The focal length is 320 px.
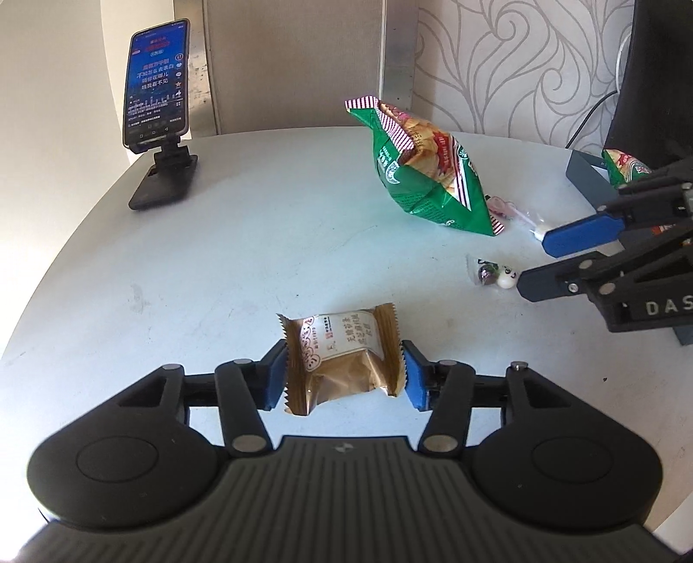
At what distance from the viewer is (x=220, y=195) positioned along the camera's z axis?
294 millimetres

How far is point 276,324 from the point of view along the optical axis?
0.184 metres

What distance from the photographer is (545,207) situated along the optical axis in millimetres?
293

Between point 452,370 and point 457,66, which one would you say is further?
point 457,66

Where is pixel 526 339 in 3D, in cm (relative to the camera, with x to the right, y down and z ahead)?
(11.2, 4.2, 17.4)

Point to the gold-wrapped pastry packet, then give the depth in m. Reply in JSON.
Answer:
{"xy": [343, 359], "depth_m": 0.136}

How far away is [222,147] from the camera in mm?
388

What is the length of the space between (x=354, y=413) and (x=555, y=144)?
71.8 centimetres

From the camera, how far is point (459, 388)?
8.6 centimetres

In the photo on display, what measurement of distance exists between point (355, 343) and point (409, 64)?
1.533 ft

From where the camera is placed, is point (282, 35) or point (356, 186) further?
point (282, 35)

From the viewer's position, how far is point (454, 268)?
22.1 centimetres

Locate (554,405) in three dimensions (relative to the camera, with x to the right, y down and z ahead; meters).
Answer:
(0.057, 0.036, 0.069)

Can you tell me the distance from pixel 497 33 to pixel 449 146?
18.00 inches

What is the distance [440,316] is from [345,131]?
1.080ft

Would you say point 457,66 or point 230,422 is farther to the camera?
point 457,66

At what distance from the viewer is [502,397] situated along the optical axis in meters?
0.086

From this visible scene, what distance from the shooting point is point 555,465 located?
0.043 metres
